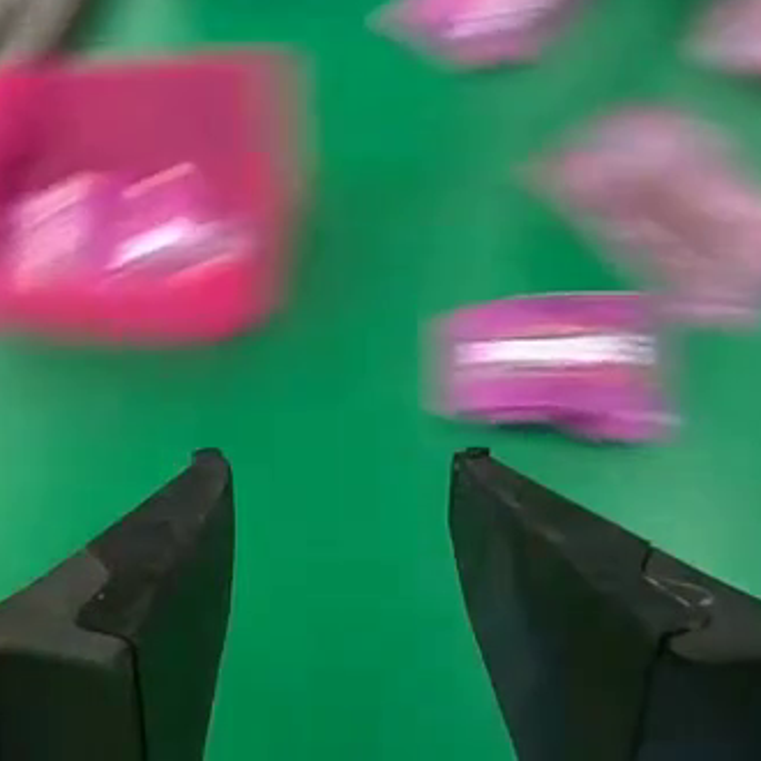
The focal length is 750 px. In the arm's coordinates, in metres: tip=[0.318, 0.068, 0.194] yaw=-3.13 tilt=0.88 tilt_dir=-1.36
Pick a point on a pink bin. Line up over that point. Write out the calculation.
Pink bin: pixel (98, 194)
Spot straight below the gripper: (429, 654)
Gap right in the picture ≈ -0.156 m
Gap up in the picture ≈ 0.239 m
Picture right, in the arm's axes = (cos(yaw), sin(yaw)) = (cos(-3.13), sin(-3.13)) = (-1.000, -0.012)
Picture up, in the arm's axes = (-sin(yaw), cos(yaw)) = (0.012, -1.000)
Move = gap right × picture right + gap up × picture up = -0.156 × (-1.000, -0.012) + 0.239 × (0.012, -1.000) = (0.159, -0.237) m
Target = tip + move = (0.318, 0.068) + (0.159, -0.237) = (0.477, -0.169) m
Distance to move = √(0.159² + (-0.237)²) = 0.285 m
Lined up already (within 0.02 m)? 0.285 ≥ 0.02, so no
